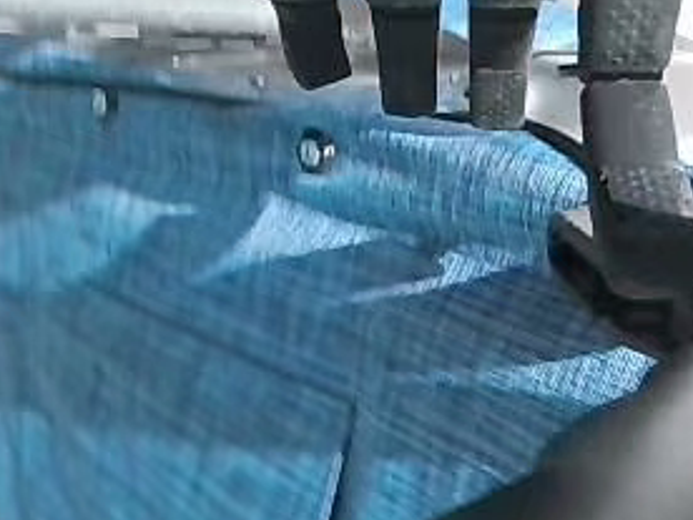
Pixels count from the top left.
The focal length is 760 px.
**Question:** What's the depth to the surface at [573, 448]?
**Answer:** 7.6 cm

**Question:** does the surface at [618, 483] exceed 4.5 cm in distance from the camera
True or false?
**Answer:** true

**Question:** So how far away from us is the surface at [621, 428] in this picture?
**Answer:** 7.6 cm

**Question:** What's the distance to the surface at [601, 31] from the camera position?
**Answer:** 11.7 cm

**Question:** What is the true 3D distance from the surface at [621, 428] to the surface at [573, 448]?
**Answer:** 0.6 cm

